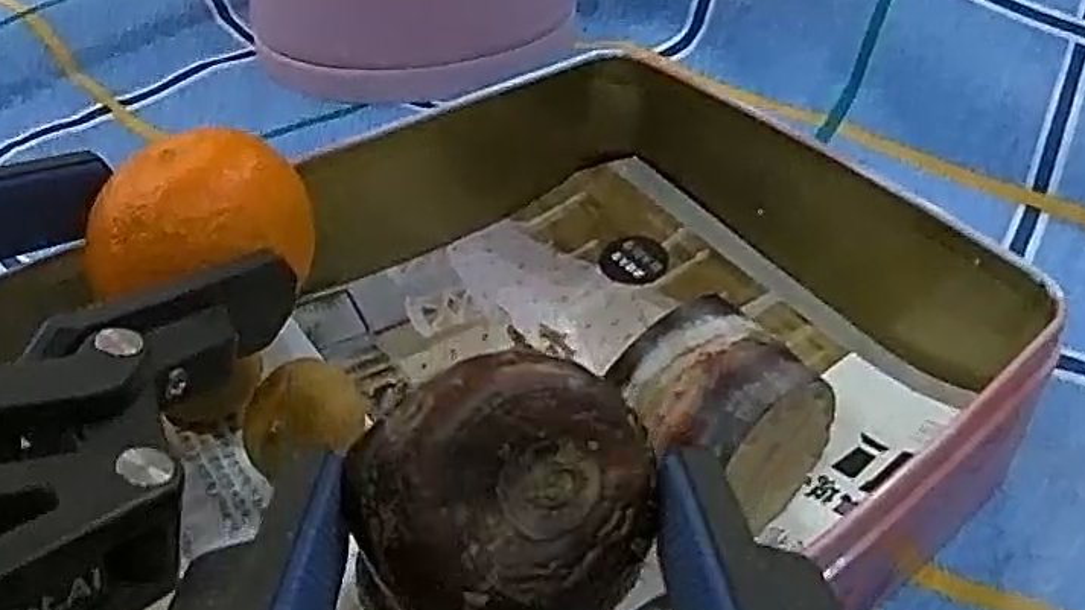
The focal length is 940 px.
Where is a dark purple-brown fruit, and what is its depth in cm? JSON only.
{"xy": [498, 499], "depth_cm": 11.0}
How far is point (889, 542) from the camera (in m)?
0.141
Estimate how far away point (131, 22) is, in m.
0.382
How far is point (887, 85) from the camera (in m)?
0.314
